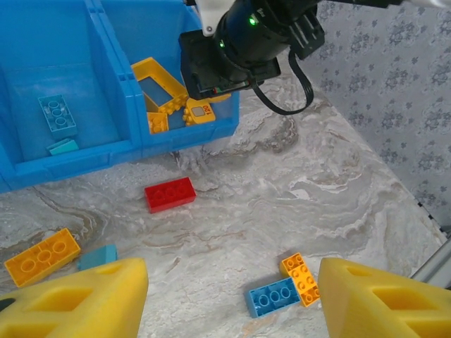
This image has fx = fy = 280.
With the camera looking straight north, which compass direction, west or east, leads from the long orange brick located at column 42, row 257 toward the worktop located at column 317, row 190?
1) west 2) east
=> 2) east
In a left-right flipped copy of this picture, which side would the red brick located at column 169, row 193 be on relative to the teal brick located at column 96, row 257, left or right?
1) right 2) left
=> 2) left
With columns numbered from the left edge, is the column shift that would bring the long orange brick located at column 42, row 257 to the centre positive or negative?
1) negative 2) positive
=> 2) positive
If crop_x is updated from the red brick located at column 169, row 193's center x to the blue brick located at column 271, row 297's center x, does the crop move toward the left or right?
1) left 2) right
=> 2) right
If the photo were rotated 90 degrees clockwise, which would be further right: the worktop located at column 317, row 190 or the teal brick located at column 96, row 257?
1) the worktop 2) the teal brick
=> 1) the worktop
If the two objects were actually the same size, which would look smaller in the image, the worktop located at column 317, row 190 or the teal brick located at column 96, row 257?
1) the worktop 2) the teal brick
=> 1) the worktop
